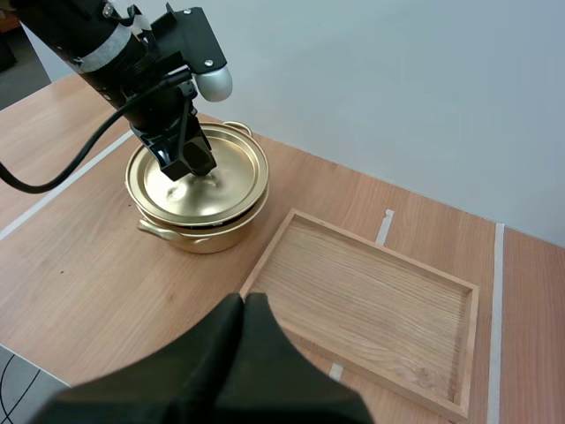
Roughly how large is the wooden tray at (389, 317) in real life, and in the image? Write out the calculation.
Actual size ≈ 25.8 cm
Edges: (264, 253), (472, 358)
Size in the image = √((472 − 264)² + (358 − 253)²) = 233 px
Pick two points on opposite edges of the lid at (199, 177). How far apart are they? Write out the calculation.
Actual size ≈ 17.3 cm
Edges: (135, 201), (264, 153)
Size in the image = √((264 − 135)² + (201 − 153)²) = 138 px
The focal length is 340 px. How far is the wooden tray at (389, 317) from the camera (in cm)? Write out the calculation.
Depth = focal length × actual size ÷ size in the image = 340 × 25.8 ÷ 233 = 37.6 cm
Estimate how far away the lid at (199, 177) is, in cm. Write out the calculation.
Depth = focal length × actual size ÷ size in the image = 340 × 17.3 ÷ 138 = 42.6 cm
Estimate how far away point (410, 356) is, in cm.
37.6
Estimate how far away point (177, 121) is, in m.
0.321
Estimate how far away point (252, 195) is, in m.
0.421
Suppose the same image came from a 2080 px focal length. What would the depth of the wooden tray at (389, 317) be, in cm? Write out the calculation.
Depth = focal length × actual size ÷ size in the image = 2080 × 25.8 ÷ 233 = 230.3 cm
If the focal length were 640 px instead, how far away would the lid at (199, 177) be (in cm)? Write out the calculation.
Depth = focal length × actual size ÷ size in the image = 640 × 17.3 ÷ 138 = 80.2 cm
